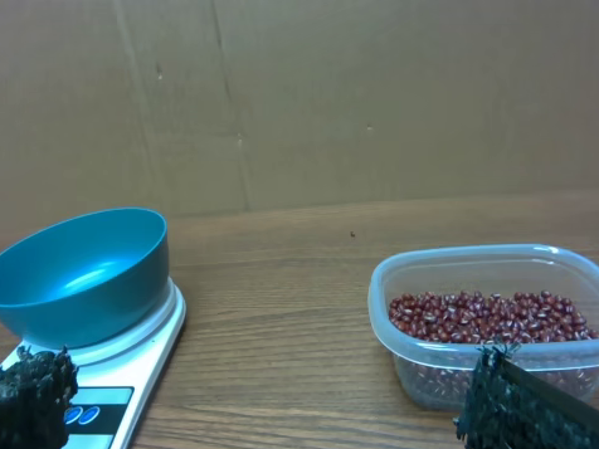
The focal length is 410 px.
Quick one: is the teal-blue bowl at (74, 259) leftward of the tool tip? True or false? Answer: true
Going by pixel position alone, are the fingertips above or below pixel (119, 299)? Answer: below
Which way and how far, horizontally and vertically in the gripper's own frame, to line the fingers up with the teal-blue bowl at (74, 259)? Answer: 0.215 m left and 0.143 m down
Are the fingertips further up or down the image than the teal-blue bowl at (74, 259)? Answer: down
